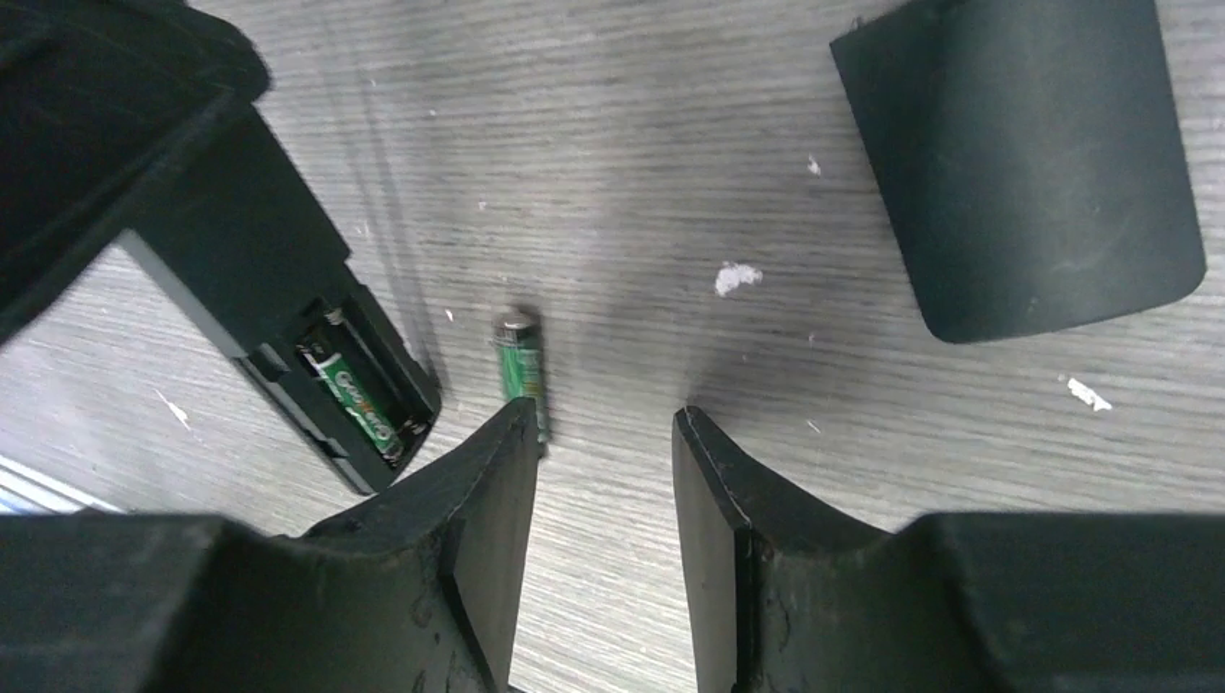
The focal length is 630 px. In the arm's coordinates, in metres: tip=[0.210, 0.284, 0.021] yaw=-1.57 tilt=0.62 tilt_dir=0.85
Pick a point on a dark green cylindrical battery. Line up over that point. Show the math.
Dark green cylindrical battery: at (516, 328)
Where the gripper would land: (623, 399)
Offset right in the picture ≈ -0.029 m
Offset up in the picture ≈ 0.014 m
Picture right, in the arm's axes = (cos(yaw), sin(yaw)) = (cos(-1.57), sin(-1.57)) = (0.001, -1.000)
Picture up, in the arm's axes = (-sin(yaw), cos(yaw)) = (1.000, 0.001)
Move = offset right × picture right + offset up × picture up = -0.029 × (0.001, -1.000) + 0.014 × (1.000, 0.001) = (0.014, 0.029) m
Goal = tip + move = (0.210, 0.284) + (0.014, 0.029) = (0.224, 0.313) m
Distance to move = √(0.014² + 0.029²) = 0.032 m
Lined up before moving (within 0.02 m)? 0.032 ≥ 0.02, so no
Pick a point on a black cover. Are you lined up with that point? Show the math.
Black cover: at (1010, 93)
Where the gripper would land: (623, 399)
Offset right in the picture ≈ 0.066 m
Offset up in the picture ≈ 0.076 m
Picture right, in the arm's axes = (cos(yaw), sin(yaw)) = (cos(-1.57), sin(-1.57)) = (0.001, -1.000)
Picture up, in the arm's axes = (-sin(yaw), cos(yaw)) = (1.000, 0.001)
Move = offset right × picture right + offset up × picture up = 0.066 × (0.001, -1.000) + 0.076 × (1.000, 0.001) = (0.076, -0.066) m
Goal = tip + move = (0.210, 0.284) + (0.076, -0.066) = (0.286, 0.218) m
Distance to move = √(0.076² + (-0.066)²) = 0.101 m
Lined up (within 0.02 m)? 0.101 ≥ 0.02, so no
